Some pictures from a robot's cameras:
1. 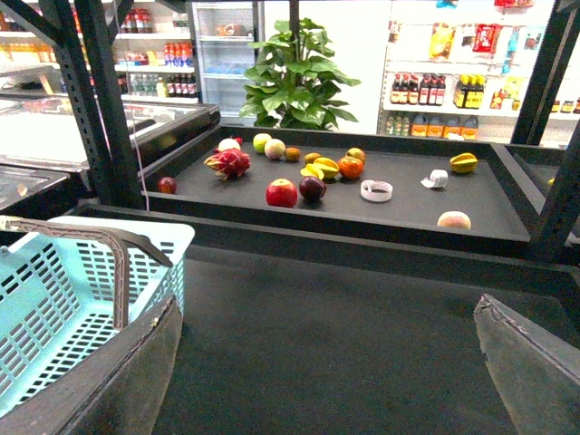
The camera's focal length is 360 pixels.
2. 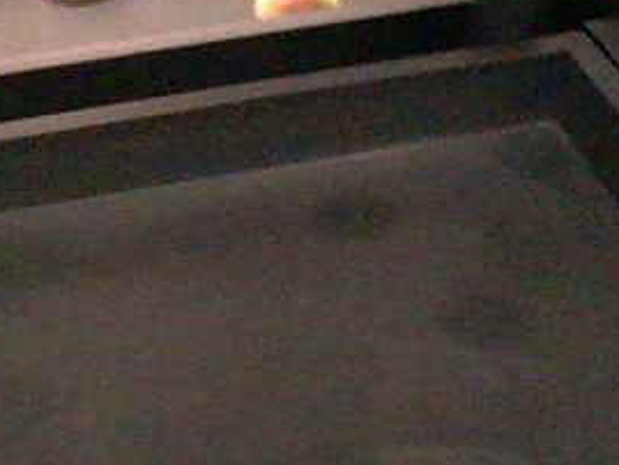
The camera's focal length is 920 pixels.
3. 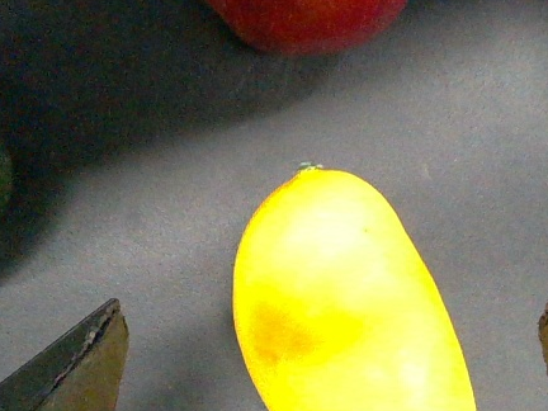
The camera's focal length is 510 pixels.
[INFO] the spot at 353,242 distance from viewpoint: 12.8 cm
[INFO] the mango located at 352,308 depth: 12.5 cm
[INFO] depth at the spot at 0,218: 16.1 cm
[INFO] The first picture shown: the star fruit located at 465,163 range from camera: 121.7 cm
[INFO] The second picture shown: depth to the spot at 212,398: 58.4 cm
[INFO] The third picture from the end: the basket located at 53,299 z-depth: 64.2 cm
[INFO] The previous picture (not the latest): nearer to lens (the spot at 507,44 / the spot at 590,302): the spot at 590,302
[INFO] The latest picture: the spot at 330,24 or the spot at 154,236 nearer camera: the spot at 330,24
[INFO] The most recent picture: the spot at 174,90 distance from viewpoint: 17.8 cm
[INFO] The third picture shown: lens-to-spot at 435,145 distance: 18.6 cm
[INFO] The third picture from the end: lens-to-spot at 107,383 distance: 6.7 cm
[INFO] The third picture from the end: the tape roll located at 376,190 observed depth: 111.3 cm
